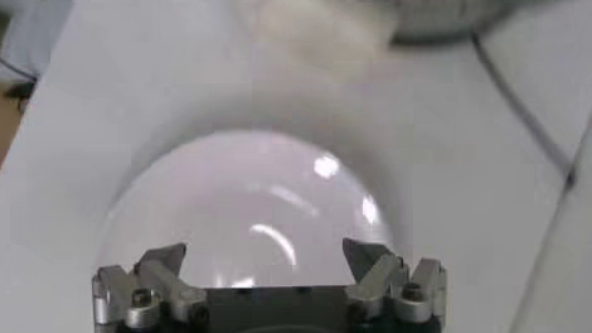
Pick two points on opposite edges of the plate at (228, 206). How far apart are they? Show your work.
True size ≈ 27.2 cm
Opposite edges: (112, 208), (378, 208)
Apparent size = 378 - 112 = 266 px
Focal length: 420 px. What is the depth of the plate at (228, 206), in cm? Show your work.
Depth = focal length × true size / apparent size = 420 × 27.2 / 266 = 42.9 cm
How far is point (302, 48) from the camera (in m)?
0.270
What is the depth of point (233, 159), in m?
0.430
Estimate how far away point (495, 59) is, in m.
0.479
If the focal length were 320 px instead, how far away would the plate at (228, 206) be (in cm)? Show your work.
Depth = focal length × true size / apparent size = 320 × 27.2 / 266 = 32.7 cm
